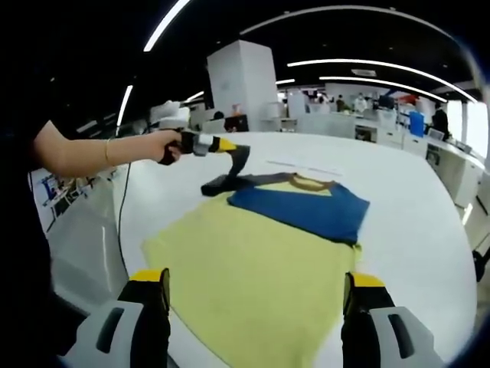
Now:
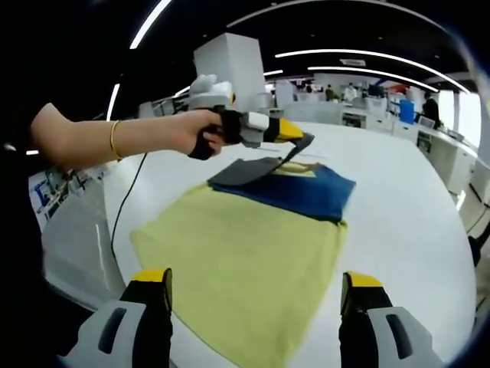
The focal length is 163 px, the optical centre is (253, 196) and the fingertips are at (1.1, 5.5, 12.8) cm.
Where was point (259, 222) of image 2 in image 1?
[272, 240]
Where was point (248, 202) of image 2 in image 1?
[262, 218]
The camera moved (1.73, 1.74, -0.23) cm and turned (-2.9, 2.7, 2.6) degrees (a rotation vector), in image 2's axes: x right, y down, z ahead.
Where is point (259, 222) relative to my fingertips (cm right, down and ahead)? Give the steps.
Same point in image 1: (272, 240)
Lens distortion: small
With the camera's turn undone = (272, 240) rotated by (2.9, -2.7, -2.6) degrees = (266, 230)
Parallax in y = 230 - 222 = 8 px, too small to triangulate
Depth ~ 27.0 cm
Right of the camera = (x - centre x) * depth / focal length = (259 - 253) * 27.0 / 163 = 1.0 cm
Down from the camera = (y - centre y) * depth / focal length = (222 - 196) * 27.0 / 163 = 4.3 cm
From the fingertips = (right, down, depth) - fingertips = (1.0, 4.3, 27.0) - (1.1, 5.5, 12.8) = (-0.1, -1.2, 14.2) cm
Is that point where the fingertips would close? no
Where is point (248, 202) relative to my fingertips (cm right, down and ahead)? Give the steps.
Same point in image 1: (262, 218)
Lens distortion: small
With the camera's turn undone = (262, 218) rotated by (2.9, -2.7, -2.6) degrees = (255, 209)
Parallax in x = 255 - 248 = 7 px, too small to triangulate
Depth ~ 32.1 cm
Right of the camera = (x - centre x) * depth / focal length = (248 - 253) * 32.1 / 163 = -1.0 cm
Down from the camera = (y - centre y) * depth / focal length = (202 - 196) * 32.1 / 163 = 1.2 cm
From the fingertips = (right, down, depth) - fingertips = (-1.0, 1.2, 32.1) - (1.1, 5.5, 12.8) = (-2.1, -4.3, 19.3) cm
Is that point where the fingertips would close? no
